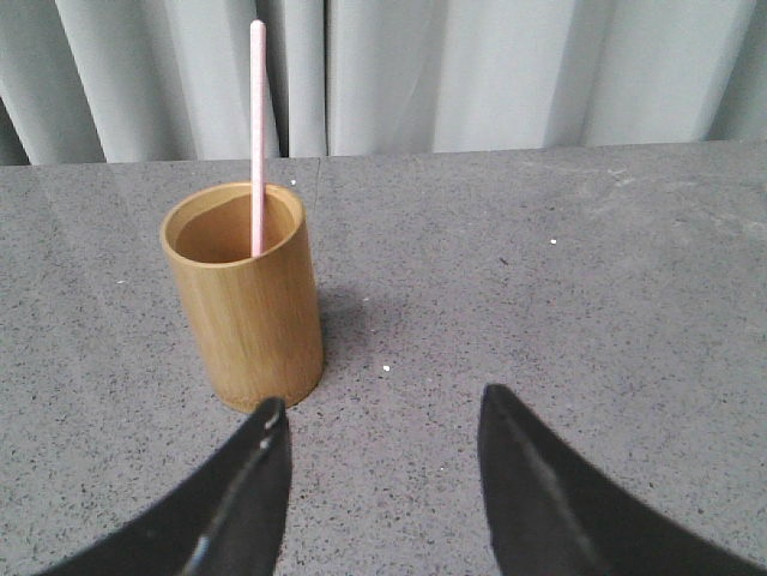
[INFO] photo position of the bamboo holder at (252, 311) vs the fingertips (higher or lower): higher
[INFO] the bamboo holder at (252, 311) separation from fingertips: 219 millimetres
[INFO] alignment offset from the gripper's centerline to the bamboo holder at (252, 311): 74 millimetres to the left and 61 millimetres down
